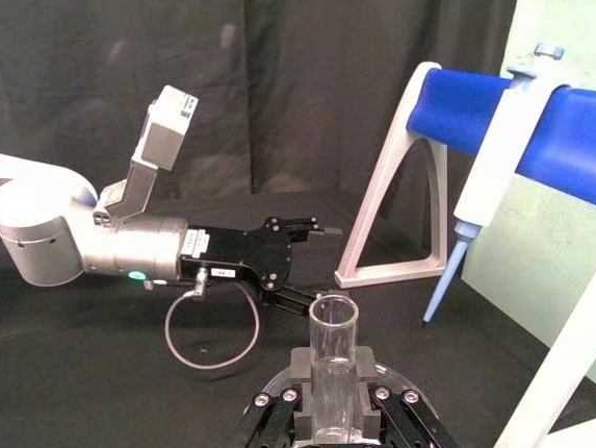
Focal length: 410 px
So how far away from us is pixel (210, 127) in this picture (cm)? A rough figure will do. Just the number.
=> 74
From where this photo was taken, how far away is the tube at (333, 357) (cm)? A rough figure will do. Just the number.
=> 13
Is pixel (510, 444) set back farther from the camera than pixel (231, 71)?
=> No.
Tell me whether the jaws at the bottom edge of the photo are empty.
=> No, they aren't empty.
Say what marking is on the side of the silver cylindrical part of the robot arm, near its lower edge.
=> A small green oval
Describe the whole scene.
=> A silver and black robot arm with an open gripper reaches in from the left over a dark surface, with a dark curtain behind it. At the bottom, a gripper holds a clear glass tube upright. On the right, a white pipette with a blue tip hangs on a stand with a blue bar and pale legs.
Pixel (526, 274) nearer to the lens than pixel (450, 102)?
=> No.
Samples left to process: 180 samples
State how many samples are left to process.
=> 180 samples
